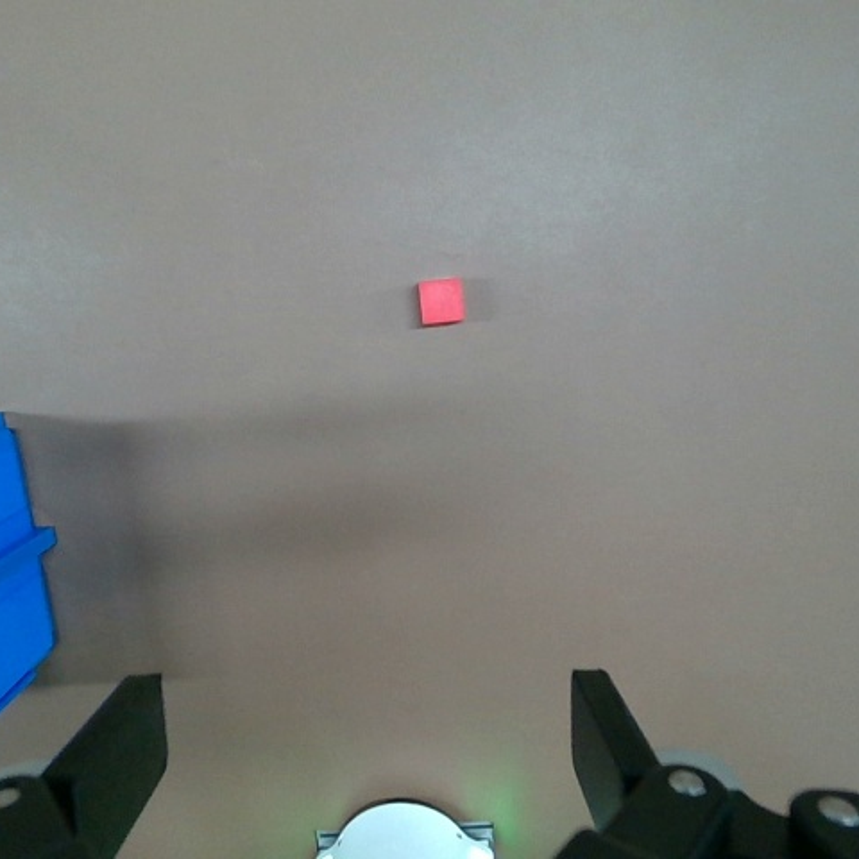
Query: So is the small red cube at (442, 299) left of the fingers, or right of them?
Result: right
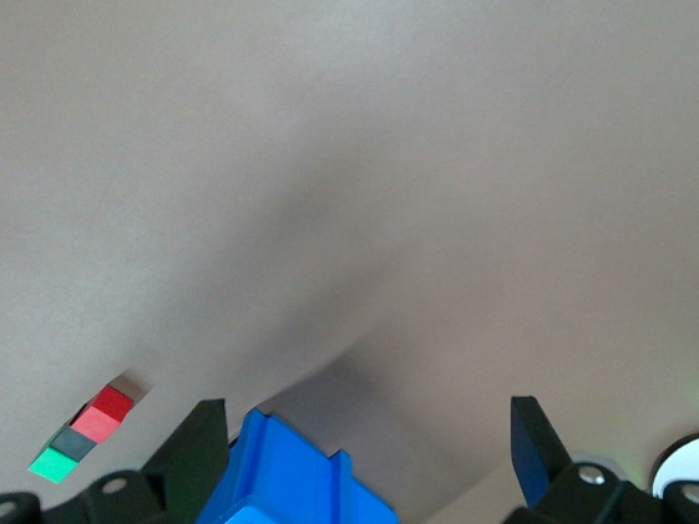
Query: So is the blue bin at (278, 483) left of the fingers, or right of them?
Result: left
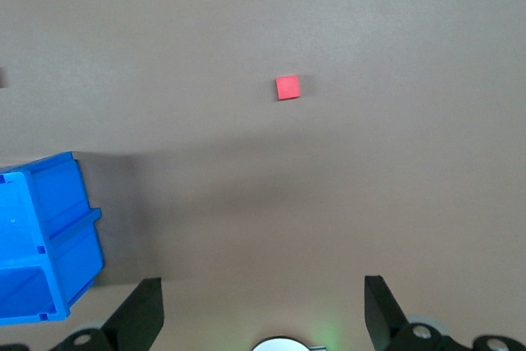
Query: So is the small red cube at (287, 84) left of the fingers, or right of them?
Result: right
